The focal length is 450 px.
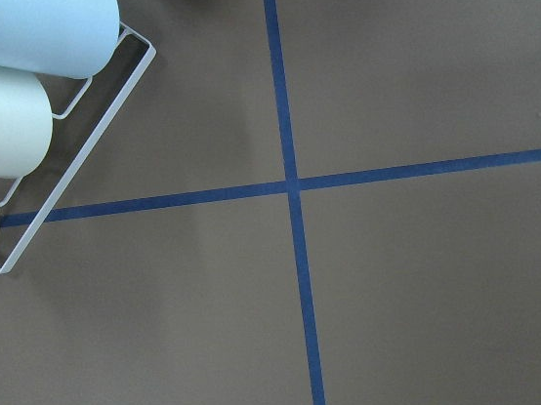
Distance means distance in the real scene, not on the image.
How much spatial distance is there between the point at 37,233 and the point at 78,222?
0.04 meters

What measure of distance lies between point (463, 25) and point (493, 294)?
220 millimetres

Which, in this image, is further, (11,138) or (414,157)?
(414,157)

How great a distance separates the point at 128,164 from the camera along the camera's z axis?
0.38 meters

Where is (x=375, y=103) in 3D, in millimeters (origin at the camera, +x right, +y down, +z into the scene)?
(86, -80, 374)

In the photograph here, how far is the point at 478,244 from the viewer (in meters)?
0.37

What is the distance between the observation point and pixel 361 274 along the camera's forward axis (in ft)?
1.21

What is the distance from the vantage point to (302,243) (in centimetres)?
37.0

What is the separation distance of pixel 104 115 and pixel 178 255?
128 millimetres

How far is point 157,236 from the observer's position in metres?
0.37

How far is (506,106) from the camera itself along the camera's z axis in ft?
1.22

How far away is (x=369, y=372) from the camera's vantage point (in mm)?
365

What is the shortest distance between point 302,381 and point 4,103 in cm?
28.9

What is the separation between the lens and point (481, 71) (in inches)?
14.67

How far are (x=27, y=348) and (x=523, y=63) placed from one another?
1.541 ft

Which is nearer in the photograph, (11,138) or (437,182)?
(11,138)

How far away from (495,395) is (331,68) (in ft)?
0.97

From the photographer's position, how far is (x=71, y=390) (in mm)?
370

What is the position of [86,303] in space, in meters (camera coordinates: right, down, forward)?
(-0.152, 0.084, 0.372)

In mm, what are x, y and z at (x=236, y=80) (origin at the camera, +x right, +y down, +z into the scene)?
(-28, -100, 377)
